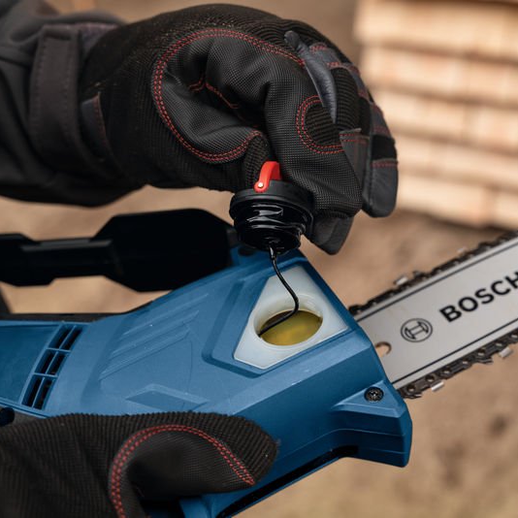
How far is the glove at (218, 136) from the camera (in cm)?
54.5
